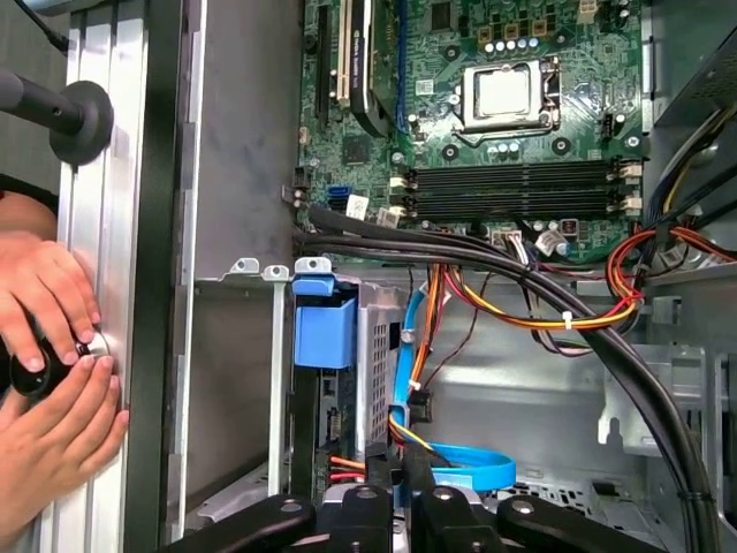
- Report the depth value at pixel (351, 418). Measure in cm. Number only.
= 20.9
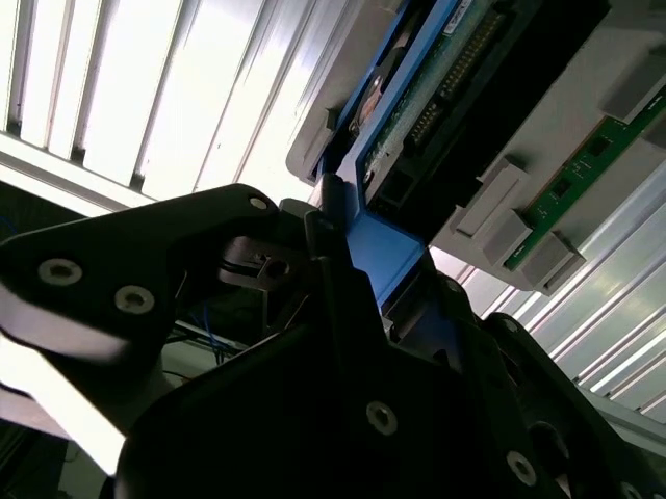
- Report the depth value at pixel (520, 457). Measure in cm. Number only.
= 7.0
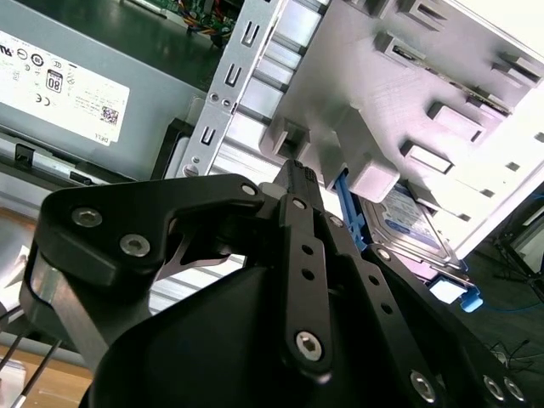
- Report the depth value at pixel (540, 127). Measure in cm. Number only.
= 35.7
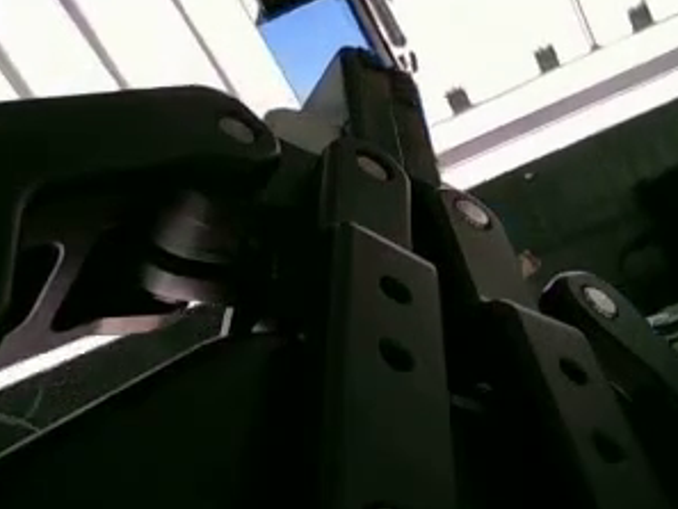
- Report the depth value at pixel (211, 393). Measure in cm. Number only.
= 8.1
